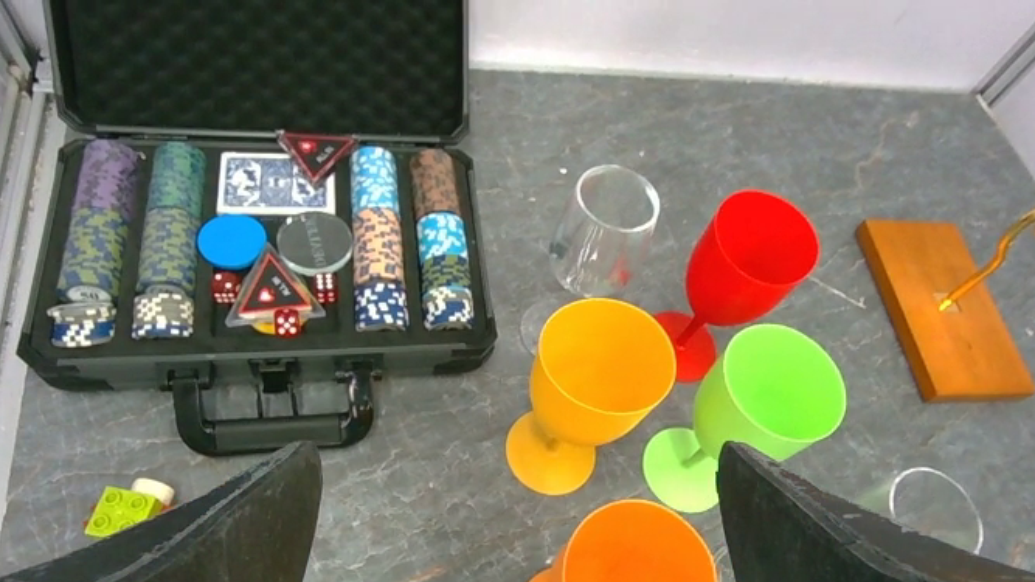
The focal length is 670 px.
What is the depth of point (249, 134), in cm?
56.6
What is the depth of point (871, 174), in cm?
79.1
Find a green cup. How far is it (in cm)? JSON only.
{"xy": [770, 396], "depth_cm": 48.4}
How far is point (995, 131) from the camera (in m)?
0.887
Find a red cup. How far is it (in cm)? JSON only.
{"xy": [756, 249], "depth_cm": 52.7}
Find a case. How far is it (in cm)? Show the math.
Pixel: (208, 73)
Edge pixels: (47, 228), (477, 228)
Span in the image = 477 - 47 = 430 px
Physical span ~ 32.6 cm
Distance from the camera = focal length * physical span / span in the image = 670 * 32.6 / 430 = 50.8 cm
